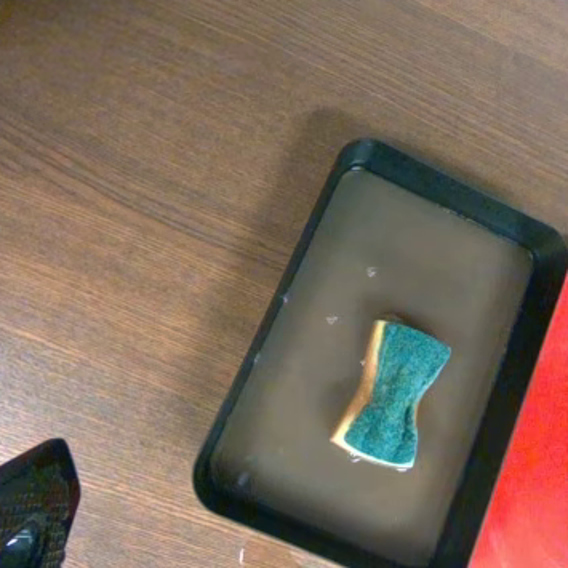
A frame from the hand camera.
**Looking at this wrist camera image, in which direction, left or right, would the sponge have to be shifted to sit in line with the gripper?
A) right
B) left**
B

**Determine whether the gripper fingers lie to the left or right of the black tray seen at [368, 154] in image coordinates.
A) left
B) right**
A

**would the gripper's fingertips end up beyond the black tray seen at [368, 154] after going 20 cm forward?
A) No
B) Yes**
A

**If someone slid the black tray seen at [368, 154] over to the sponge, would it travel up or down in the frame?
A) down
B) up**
A

